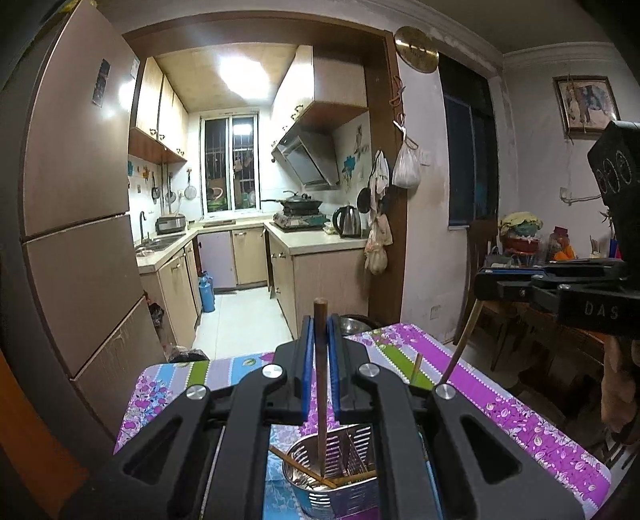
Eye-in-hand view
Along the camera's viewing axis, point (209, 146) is 9.0 ft out.
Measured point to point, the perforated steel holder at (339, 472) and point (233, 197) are 10.8 ft apart.
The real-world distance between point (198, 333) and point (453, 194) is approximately 7.5 ft.
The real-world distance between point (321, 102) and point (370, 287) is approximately 4.0 ft.
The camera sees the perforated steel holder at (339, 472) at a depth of 0.8 ft.
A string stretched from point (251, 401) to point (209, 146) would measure 11.3 ft.
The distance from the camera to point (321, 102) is 4.1 ft.
